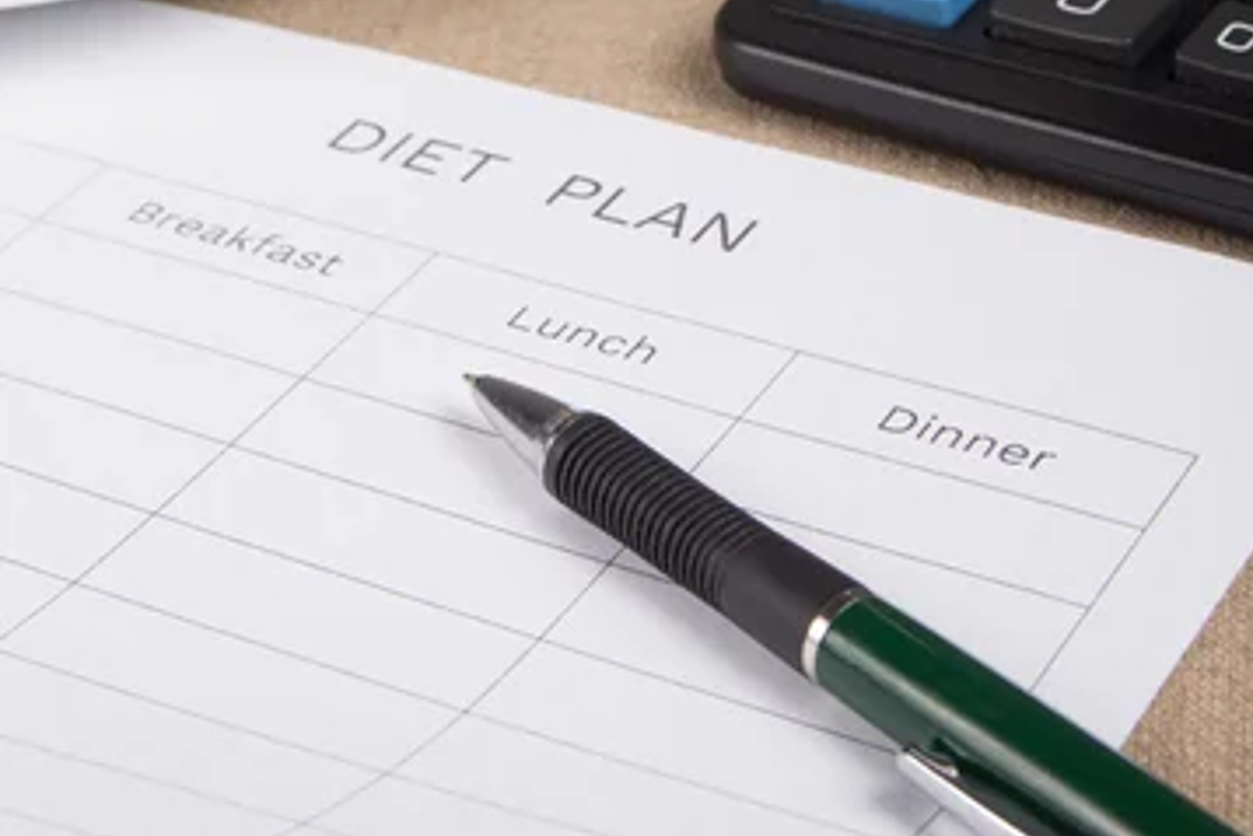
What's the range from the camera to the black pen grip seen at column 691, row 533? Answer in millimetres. approximately 473 millimetres
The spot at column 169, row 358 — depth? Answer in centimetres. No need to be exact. approximately 52 centimetres
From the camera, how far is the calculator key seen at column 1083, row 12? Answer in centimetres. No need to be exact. approximately 54 centimetres
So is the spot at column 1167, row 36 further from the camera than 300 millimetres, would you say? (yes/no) yes
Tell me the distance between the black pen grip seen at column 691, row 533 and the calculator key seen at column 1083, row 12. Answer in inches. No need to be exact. approximately 4 inches
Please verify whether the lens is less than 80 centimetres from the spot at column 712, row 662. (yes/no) yes
